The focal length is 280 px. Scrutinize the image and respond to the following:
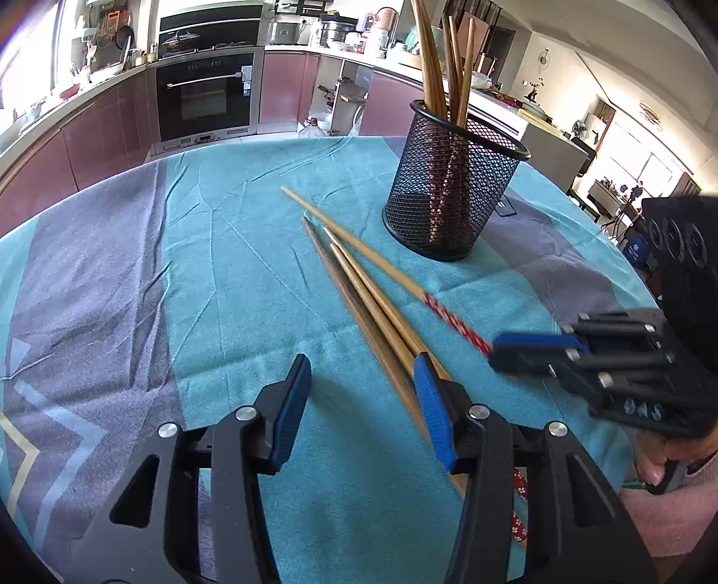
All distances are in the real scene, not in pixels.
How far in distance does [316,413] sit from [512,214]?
283 millimetres

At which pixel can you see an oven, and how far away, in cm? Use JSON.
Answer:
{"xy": [207, 95], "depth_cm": 138.3}

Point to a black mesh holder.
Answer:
(453,180)

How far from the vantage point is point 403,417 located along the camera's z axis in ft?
0.382

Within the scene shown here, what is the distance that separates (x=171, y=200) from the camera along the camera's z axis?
0.174 meters

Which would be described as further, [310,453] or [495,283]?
[495,283]

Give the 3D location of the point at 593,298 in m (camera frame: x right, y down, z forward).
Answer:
(0.239, 0.009, 0.211)

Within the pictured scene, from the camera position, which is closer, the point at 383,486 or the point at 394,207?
the point at 383,486

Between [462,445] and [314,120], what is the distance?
1.716 metres

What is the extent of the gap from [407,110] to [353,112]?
2.206ft

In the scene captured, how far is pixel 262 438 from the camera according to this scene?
0.222 ft

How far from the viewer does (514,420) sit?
4.83 inches

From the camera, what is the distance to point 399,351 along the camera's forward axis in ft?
0.447

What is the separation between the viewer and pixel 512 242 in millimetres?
232

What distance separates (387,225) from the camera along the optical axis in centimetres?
20.1

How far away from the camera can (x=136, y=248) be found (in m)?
0.140

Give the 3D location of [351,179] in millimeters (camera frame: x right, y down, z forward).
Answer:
(-9, -100, 236)

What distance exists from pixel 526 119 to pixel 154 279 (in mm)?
858

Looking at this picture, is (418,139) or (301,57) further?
(301,57)

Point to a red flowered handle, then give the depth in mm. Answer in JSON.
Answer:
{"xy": [455, 322], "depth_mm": 159}
